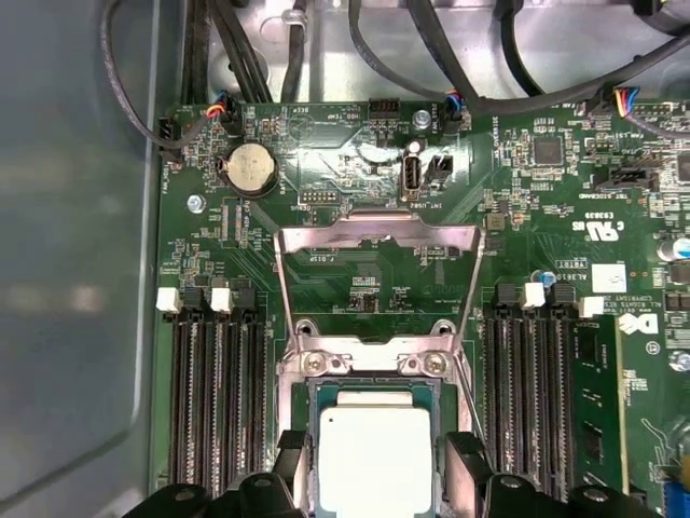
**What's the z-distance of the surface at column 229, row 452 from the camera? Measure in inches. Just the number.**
6.6

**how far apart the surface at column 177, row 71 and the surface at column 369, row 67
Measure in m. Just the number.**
0.089

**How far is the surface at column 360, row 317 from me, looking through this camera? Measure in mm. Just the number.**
173

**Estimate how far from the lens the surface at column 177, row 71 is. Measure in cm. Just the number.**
19.6

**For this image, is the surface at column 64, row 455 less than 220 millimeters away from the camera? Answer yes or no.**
yes

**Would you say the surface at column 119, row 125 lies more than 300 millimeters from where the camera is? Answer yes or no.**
no

